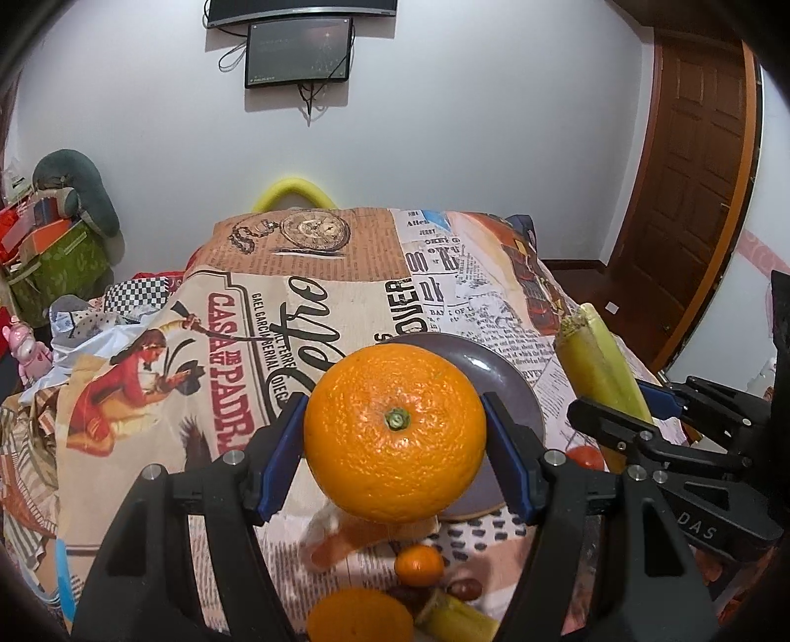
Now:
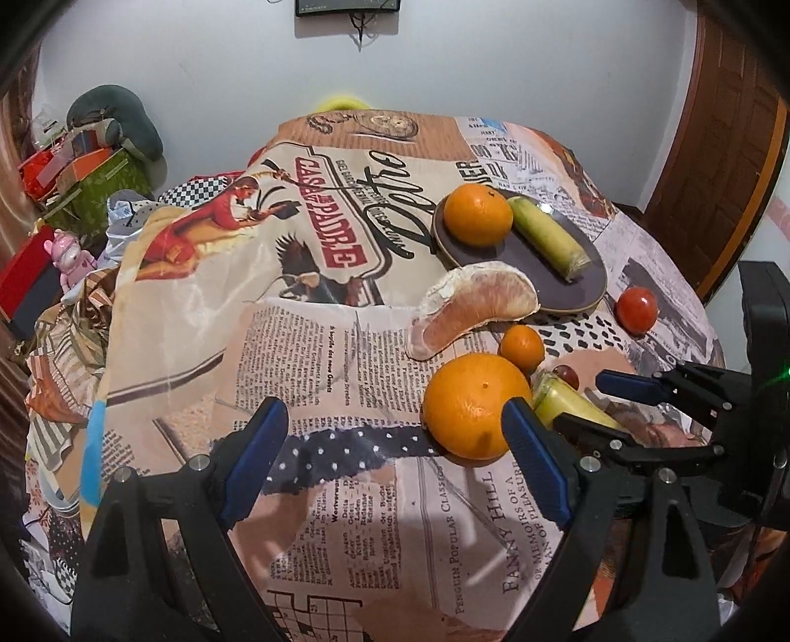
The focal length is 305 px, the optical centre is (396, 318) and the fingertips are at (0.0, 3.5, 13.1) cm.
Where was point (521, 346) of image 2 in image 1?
[413, 571]
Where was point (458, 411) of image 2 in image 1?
out of view
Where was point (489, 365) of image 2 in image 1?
[361, 611]
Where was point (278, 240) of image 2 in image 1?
[181, 423]
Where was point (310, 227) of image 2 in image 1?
[210, 411]
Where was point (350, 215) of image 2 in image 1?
[252, 389]
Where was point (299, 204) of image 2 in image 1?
[203, 371]
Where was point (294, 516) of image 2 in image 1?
out of view
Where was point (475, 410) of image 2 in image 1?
out of view
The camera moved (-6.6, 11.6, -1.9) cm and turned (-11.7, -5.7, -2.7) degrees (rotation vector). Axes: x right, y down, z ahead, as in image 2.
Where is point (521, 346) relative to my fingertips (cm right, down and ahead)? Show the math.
Same point in image 1: (413, 571)
Lens distortion: too large to triangulate
Depth by eye ≈ 19.7 cm
Right of the camera ≈ 8.6 cm
Down from the camera ≈ 2.0 cm
Offset = (right, down, depth) - fingertips = (8.6, 2.0, 19.7) - (0.0, 3.5, 13.1) = (8.6, -1.5, 6.6) cm
Is that point where the fingertips would close? no
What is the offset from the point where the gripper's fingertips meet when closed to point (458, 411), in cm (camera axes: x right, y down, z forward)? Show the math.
Same point in image 1: out of view, so can't triangulate
Depth by eye ≈ 14.7 cm
Right of the camera ≈ 3.1 cm
Down from the camera ≈ 4.7 cm
Offset = (right, down, depth) - fingertips = (3.1, 4.7, 14.7) - (0.0, 3.5, 13.1) = (3.1, 1.2, 1.6) cm
Is that point where the fingertips would close? maybe
